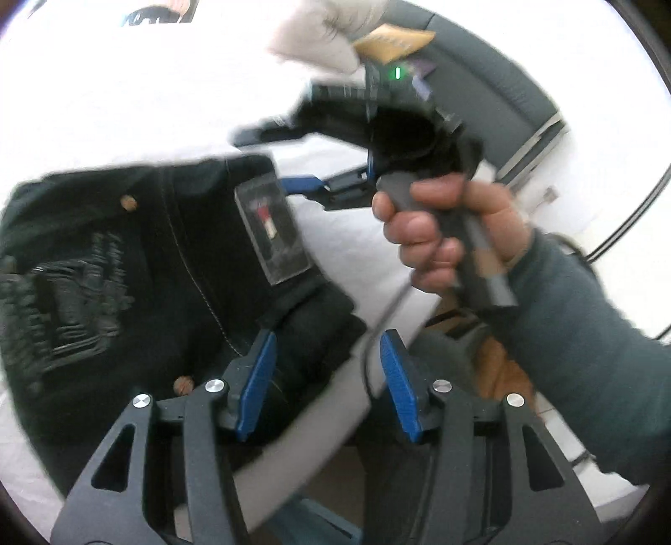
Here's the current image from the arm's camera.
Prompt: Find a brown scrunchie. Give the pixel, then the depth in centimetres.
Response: no brown scrunchie in this image

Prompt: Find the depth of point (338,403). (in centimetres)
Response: 17.5

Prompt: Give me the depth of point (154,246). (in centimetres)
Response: 14.4

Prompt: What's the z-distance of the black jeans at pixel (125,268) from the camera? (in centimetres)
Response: 12.7

